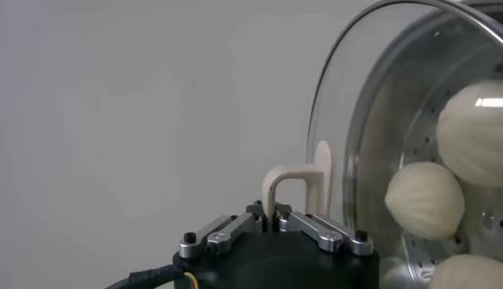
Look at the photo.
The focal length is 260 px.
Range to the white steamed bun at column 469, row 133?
17.6 cm
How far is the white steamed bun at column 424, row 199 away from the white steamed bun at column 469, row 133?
8.6 cm
